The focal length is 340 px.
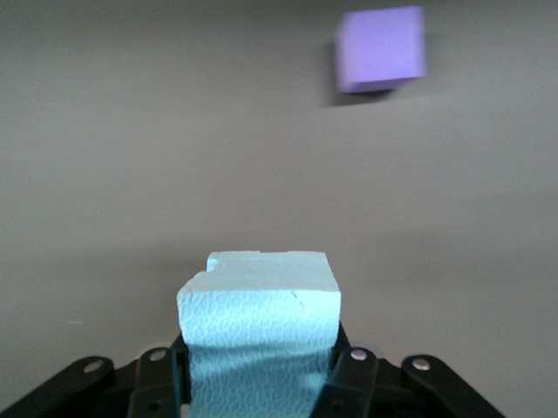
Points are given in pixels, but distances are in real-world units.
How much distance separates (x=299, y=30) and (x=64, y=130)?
0.909ft

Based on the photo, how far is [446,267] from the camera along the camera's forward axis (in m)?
0.40

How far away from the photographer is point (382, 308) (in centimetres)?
40.4

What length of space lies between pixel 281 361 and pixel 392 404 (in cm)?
4.2

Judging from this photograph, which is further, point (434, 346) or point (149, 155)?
point (434, 346)

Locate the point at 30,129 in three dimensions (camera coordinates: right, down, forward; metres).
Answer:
(-0.275, -0.089, 0.367)

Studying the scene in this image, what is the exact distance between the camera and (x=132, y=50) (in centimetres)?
35.4

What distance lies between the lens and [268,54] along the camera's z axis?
1.168ft

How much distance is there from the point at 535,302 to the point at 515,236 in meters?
0.09

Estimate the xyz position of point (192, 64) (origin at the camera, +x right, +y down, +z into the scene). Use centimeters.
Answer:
(-9.5, -15.5, 35.7)

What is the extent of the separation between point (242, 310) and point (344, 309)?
0.30 meters

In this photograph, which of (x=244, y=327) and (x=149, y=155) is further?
(x=149, y=155)

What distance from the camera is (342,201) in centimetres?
38.2

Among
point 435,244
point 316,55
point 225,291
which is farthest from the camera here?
point 435,244

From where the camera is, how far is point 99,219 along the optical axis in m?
0.38

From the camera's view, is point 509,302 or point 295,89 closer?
point 295,89

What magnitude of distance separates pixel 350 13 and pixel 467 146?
0.19 m

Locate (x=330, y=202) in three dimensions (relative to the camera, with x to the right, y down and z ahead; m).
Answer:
(0.056, -0.009, 0.382)

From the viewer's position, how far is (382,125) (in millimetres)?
369

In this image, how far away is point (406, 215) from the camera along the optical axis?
1.265 ft

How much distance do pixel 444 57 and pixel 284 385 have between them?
0.37 meters

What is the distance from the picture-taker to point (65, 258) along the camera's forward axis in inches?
15.39

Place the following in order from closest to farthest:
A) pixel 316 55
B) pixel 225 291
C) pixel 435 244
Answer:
1. pixel 225 291
2. pixel 316 55
3. pixel 435 244
